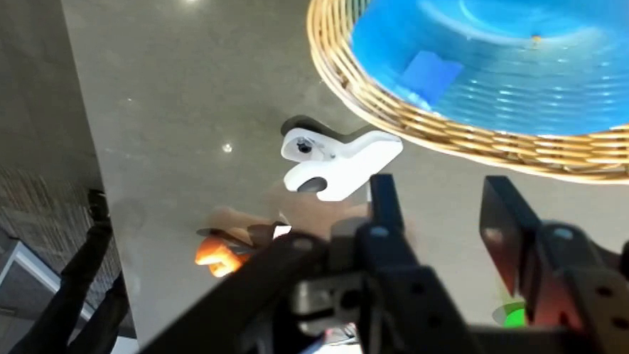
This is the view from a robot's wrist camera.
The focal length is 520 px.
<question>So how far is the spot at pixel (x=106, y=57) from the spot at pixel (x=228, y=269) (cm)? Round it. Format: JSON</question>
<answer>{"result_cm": 29}</answer>
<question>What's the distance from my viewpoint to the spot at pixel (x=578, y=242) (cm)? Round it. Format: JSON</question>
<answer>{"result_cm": 12}</answer>
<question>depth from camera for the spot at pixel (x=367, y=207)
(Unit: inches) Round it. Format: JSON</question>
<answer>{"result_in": 18}</answer>
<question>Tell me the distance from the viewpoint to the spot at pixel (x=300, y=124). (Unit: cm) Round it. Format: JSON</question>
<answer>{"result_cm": 37}</answer>
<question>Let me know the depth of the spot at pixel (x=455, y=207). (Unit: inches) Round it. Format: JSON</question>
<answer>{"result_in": 17}</answer>
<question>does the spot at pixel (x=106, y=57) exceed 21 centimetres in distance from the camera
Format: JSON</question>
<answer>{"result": true}</answer>
